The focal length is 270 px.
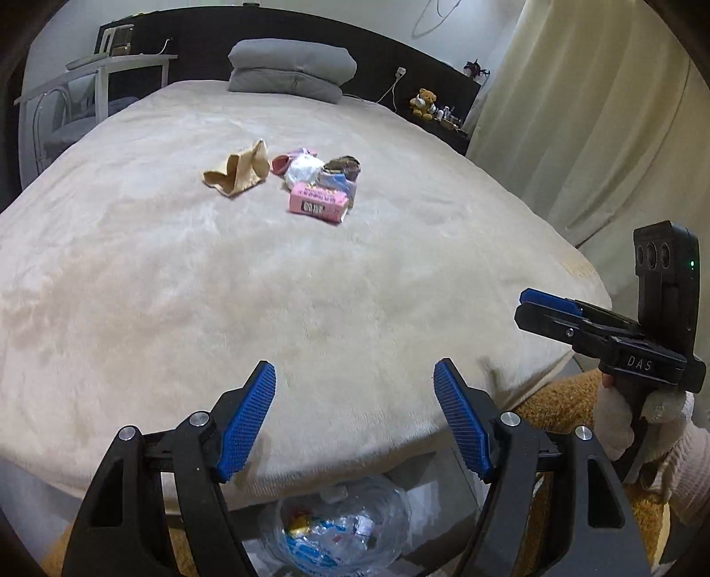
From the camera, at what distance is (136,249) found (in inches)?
6.91

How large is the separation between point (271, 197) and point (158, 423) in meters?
0.274

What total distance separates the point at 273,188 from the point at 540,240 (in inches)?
23.86

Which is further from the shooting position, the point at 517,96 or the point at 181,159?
the point at 517,96

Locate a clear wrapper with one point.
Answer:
(304, 171)

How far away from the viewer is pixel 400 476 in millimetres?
567

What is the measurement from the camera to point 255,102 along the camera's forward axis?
77.9 centimetres

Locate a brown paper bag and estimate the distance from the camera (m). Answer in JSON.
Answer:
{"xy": [237, 171], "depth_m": 0.262}

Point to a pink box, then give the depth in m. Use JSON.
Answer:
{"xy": [317, 203], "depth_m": 0.291}

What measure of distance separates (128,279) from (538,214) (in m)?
1.778

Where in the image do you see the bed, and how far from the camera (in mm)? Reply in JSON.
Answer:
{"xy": [132, 266], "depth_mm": 165}

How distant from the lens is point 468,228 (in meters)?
0.431

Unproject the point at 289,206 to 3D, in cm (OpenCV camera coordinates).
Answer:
(-8.0, -10.7, 30.7)

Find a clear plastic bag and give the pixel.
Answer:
(337, 527)

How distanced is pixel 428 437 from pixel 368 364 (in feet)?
0.305

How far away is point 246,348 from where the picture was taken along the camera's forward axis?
0.592 ft

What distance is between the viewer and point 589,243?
911 millimetres

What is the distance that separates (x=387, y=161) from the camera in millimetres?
544

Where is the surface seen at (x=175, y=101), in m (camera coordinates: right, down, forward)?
(-0.659, -0.711, 0.642)

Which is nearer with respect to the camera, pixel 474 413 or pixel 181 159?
pixel 474 413

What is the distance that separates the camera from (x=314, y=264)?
24.5 centimetres

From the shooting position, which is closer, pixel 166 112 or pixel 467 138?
pixel 166 112
